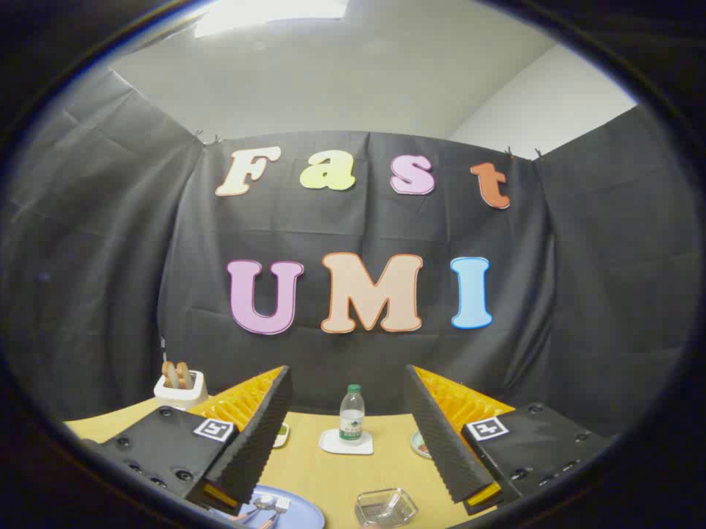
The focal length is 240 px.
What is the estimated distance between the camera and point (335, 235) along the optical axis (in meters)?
0.856

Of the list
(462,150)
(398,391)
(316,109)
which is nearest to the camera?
(398,391)

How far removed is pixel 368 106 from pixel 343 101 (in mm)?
244

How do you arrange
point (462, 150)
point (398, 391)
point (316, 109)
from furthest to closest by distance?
point (316, 109)
point (462, 150)
point (398, 391)

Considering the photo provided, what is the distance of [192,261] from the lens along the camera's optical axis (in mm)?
829

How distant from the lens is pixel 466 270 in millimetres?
796

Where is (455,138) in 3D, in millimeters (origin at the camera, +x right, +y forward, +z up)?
(1069, 2041, 1541)

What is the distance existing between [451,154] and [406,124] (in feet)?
5.145

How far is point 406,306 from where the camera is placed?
30.88 inches

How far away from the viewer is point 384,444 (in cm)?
46.5

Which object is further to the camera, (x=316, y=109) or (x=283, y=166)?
(x=316, y=109)

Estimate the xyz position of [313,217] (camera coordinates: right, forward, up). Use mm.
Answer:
(-146, 873, 203)

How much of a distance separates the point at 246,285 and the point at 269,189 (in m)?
0.456

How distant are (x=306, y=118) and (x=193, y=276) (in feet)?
6.594

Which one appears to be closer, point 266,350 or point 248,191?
point 266,350

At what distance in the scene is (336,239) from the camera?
852mm

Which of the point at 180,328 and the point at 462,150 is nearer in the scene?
the point at 180,328

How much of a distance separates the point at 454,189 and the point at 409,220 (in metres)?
0.275

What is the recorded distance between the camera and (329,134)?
38.83 inches

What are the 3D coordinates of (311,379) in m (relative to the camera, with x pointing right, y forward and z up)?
(-0.145, 0.732, -0.452)

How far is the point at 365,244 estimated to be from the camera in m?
0.849

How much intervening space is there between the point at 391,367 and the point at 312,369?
27.1 cm

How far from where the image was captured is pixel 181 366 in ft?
1.569
